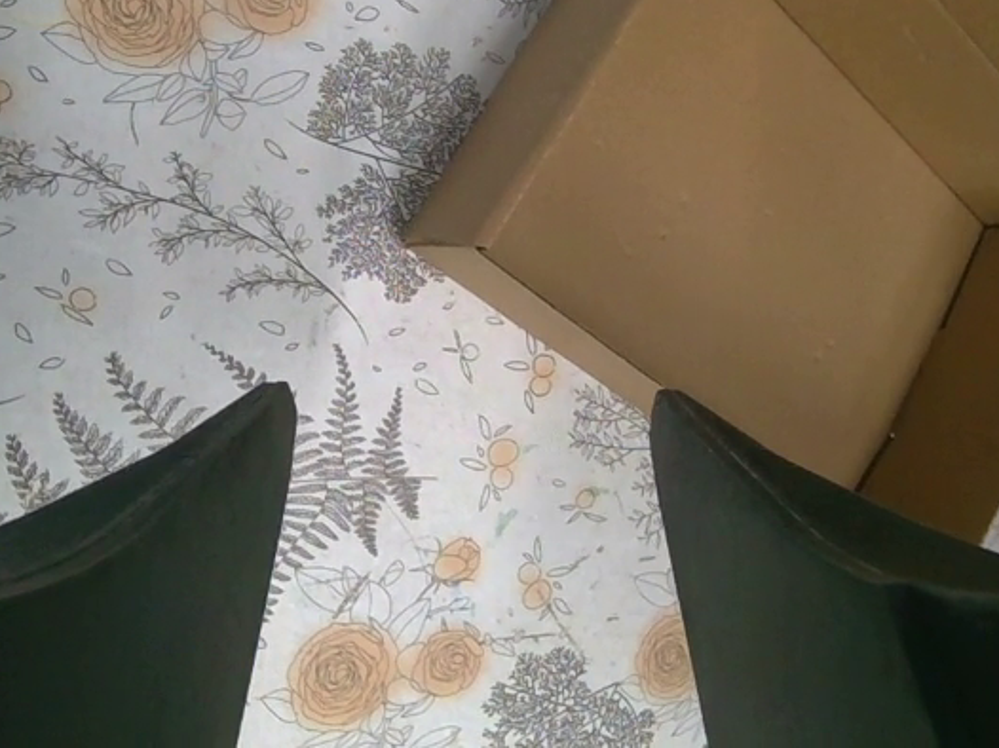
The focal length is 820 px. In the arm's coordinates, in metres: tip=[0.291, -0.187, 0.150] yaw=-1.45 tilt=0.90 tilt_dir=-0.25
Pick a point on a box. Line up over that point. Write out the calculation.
Box: pixel (906, 54)
Spot straight below the gripper: (311, 335)
Error right in the image: about 0.238 m
Error up in the image: about 0.111 m
Image right, in the arm's axes = (cos(yaw), sin(yaw)) = (cos(-1.45), sin(-1.45)) = (0.121, -0.993)
Image up, in the arm's axes = (-sin(yaw), cos(yaw)) = (0.993, 0.121)
Move = error right * image right + error up * image up = 0.238 * (0.121, -0.993) + 0.111 * (0.993, 0.121) = (0.139, -0.223) m
Target = tip + move = (0.291, -0.187) + (0.139, -0.223) = (0.430, -0.410) m
Length of the move = sqrt(0.139^2 + (-0.223)^2) = 0.263 m
Lined up to begin with (within 0.02 m)? 0.263 >= 0.02, so no
